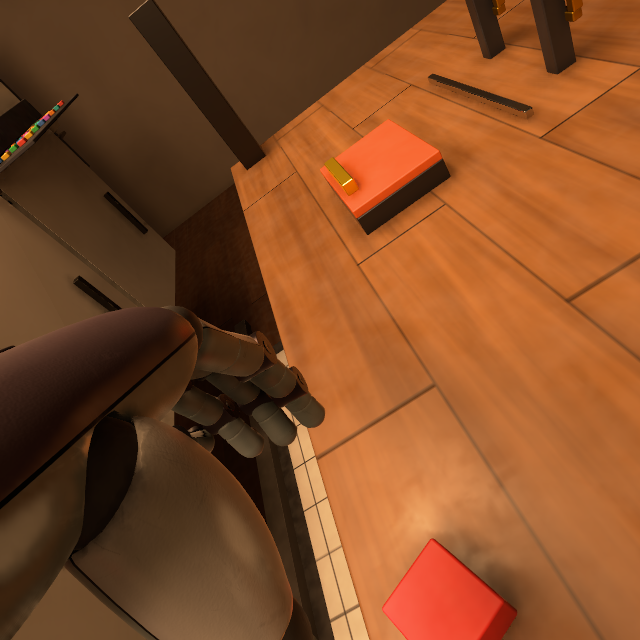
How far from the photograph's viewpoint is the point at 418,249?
48.7 centimetres

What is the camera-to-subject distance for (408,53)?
860 mm

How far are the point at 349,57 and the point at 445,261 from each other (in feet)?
10.87

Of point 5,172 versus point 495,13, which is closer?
point 495,13

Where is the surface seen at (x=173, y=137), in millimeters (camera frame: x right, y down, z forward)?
(-1049, -1307, 3239)

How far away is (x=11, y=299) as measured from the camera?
0.87 meters

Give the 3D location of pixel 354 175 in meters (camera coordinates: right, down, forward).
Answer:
(0.045, -0.187, 0.586)

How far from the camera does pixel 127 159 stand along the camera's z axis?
3.25 metres

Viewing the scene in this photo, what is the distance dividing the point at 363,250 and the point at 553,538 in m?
0.36

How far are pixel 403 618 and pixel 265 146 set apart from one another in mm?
920

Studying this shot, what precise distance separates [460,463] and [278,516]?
44.11 inches

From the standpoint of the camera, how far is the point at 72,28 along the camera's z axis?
2.75m

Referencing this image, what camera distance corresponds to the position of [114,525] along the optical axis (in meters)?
0.07

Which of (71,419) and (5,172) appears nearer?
(71,419)

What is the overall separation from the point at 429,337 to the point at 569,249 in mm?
137

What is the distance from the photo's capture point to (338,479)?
1.193 feet

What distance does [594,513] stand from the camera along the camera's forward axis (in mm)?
258

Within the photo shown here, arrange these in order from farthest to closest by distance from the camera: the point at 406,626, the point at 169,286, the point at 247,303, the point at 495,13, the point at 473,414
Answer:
the point at 247,303 > the point at 169,286 > the point at 495,13 > the point at 473,414 > the point at 406,626

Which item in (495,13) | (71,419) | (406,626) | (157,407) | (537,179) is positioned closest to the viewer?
(71,419)

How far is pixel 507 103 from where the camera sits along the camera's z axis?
54.9 centimetres

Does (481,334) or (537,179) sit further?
(537,179)

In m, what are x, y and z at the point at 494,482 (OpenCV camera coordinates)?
(0.115, 0.107, 0.298)

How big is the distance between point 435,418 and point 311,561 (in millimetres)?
1068
